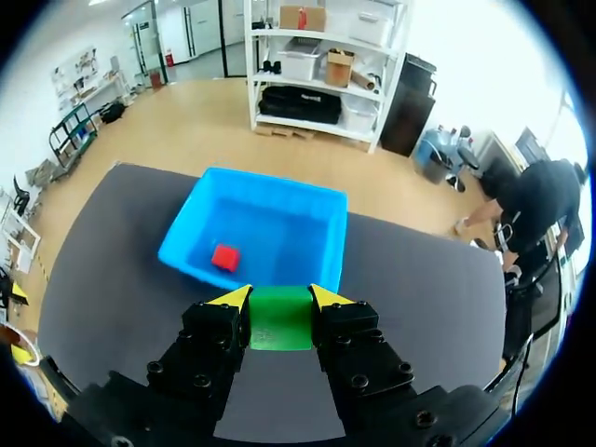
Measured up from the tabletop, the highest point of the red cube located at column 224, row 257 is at four centimetres.
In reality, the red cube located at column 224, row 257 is four centimetres wide.
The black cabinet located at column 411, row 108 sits one hundred twenty-three centimetres from the camera.
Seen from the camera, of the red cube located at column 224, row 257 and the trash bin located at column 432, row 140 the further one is the trash bin.
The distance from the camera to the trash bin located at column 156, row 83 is two hundred sixty-one centimetres.
